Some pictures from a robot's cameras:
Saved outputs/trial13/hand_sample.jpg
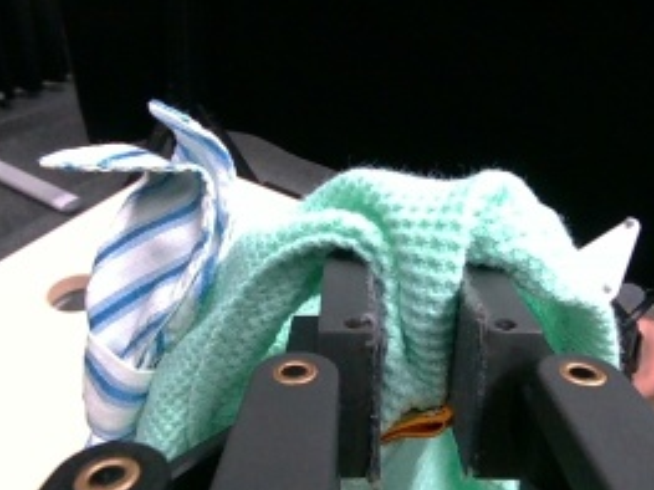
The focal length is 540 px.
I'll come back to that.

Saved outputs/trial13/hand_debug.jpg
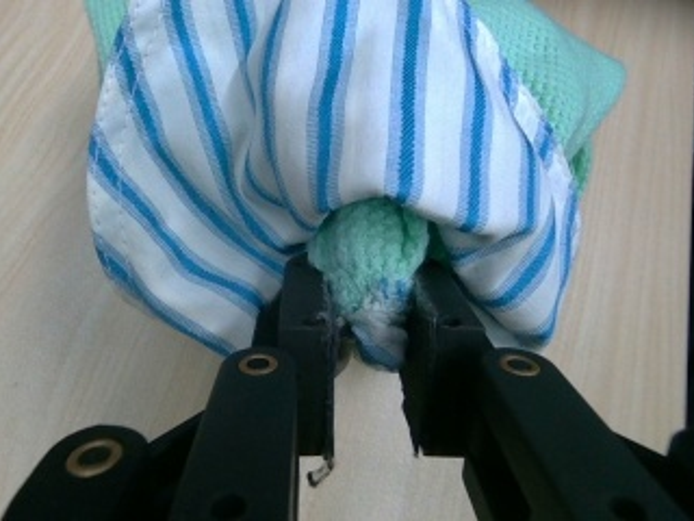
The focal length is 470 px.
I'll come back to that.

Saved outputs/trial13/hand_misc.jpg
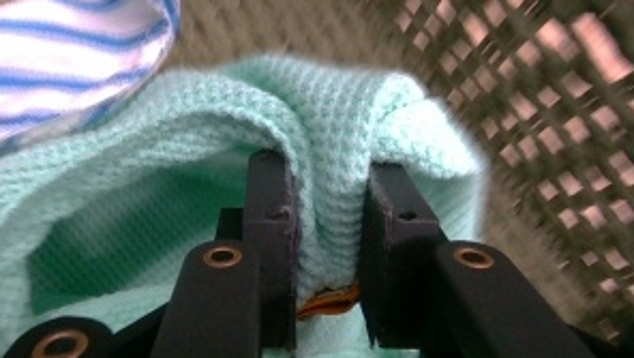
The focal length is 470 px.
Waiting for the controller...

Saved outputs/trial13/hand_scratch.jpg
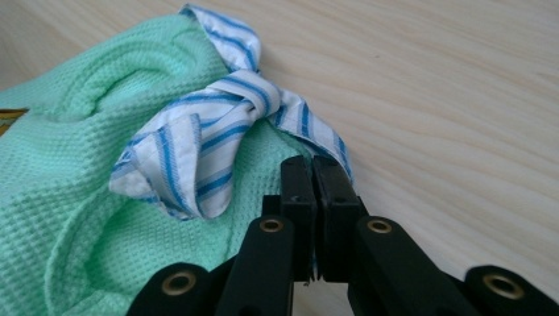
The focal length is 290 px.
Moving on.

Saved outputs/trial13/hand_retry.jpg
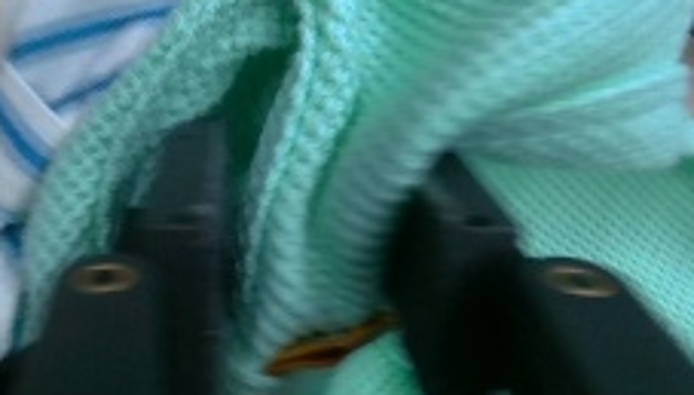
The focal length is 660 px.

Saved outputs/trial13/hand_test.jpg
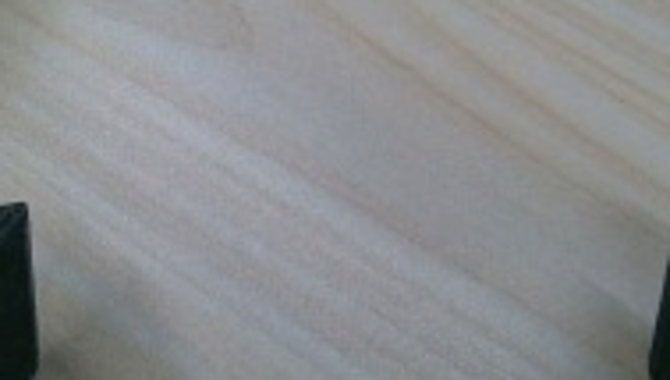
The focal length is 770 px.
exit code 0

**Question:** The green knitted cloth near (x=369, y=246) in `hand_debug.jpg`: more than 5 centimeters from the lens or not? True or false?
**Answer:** True

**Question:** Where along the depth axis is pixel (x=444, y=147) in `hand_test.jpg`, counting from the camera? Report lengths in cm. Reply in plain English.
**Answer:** I'd estimate 11.9 centimeters.

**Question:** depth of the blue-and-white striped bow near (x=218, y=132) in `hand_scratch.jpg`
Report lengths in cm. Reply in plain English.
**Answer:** Approximately 9.6 centimeters.

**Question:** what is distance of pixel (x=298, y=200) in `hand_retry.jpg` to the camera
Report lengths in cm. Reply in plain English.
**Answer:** 8.8 centimeters.

